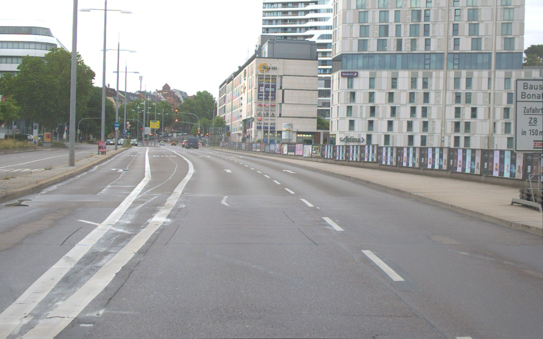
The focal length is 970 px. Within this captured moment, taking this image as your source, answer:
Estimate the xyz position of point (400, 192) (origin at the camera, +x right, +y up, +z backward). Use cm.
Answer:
(392, -78, -2895)

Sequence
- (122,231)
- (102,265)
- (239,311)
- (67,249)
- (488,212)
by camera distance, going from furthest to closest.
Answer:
(488,212) > (122,231) > (67,249) > (102,265) > (239,311)

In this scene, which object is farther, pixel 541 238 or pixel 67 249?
pixel 541 238

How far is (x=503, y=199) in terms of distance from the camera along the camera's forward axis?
23676 mm

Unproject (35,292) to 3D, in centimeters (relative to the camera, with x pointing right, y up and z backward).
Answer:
(-235, -127, -972)

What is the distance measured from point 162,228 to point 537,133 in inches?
353

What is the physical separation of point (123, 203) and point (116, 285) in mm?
12285

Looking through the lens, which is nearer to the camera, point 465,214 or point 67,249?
point 67,249

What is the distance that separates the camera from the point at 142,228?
1650 centimetres

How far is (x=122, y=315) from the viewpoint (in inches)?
333

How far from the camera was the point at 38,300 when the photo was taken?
30.0 ft

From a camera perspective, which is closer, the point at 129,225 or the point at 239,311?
the point at 239,311

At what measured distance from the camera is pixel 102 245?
1406cm

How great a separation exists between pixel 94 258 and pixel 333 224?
6.36m

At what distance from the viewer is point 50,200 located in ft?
75.5

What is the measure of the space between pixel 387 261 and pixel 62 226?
21.7 ft

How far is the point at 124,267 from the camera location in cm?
1139

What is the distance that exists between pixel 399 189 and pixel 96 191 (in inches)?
367

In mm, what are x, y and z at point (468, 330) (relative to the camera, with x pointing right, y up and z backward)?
(1611, -1319, -7838)

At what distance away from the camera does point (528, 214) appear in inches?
746

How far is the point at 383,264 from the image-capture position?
12029 millimetres

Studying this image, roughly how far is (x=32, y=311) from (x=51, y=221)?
9.12 m

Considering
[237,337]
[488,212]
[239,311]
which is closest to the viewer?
[237,337]
